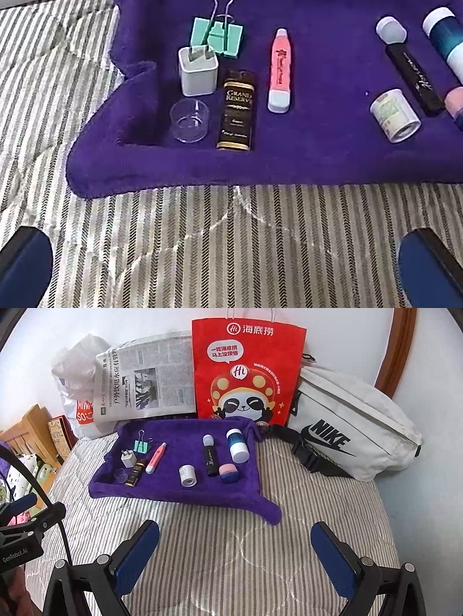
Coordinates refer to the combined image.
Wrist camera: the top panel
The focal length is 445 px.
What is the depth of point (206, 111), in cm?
33.4
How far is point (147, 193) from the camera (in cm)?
29.3
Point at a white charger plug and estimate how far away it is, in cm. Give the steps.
Location: (197, 71)
Edge pixels: (198, 45), (198, 96)
Span in pixels = 96 − 45 = 51 px
Actual span ≈ 3.8 cm
Depth = focal length × actual span ÷ span in pixels = 445 × 3.8 ÷ 51 = 33.2 cm
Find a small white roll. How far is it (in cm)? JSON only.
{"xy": [394, 115], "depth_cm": 31.4}
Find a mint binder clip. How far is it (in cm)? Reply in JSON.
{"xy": [221, 35], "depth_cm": 36.7}
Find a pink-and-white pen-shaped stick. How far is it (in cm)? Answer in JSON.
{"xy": [281, 69], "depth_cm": 35.1}
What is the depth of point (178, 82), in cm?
35.0
